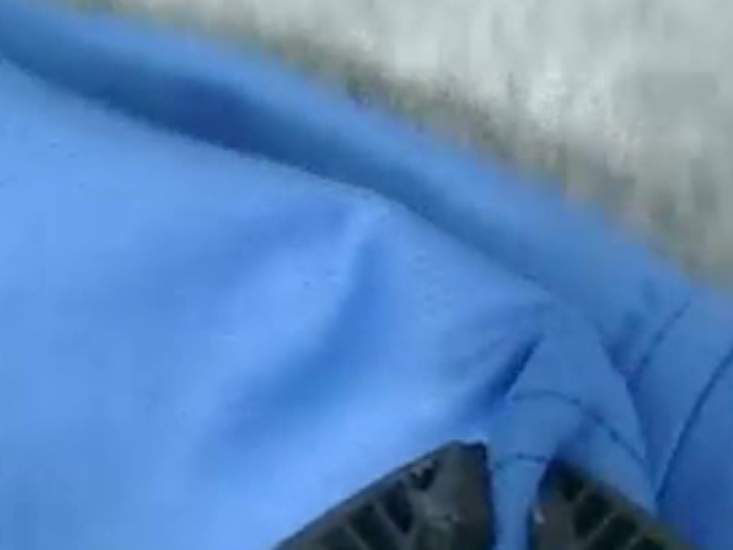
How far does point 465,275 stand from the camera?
0.141 m

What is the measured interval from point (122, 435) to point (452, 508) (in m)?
0.051

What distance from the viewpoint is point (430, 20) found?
0.511 ft

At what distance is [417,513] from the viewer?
12.1 cm

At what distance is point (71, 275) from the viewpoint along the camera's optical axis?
152 millimetres

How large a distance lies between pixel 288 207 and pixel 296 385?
0.070 ft

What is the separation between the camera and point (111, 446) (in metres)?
0.157

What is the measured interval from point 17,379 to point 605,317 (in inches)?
2.82

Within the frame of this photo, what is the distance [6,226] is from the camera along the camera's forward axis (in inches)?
6.02

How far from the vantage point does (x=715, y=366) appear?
0.143 m

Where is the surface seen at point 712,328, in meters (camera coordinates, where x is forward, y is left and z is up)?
(0.144, -0.042, -0.007)

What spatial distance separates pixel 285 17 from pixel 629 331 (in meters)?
0.059

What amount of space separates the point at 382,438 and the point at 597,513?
33mm

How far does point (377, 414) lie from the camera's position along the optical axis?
0.146 meters

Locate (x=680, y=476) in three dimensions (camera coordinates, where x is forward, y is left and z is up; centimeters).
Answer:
(14.3, -3.8, -2.5)

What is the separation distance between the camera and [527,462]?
132mm

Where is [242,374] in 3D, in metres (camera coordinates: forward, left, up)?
(0.151, 0.015, -0.012)
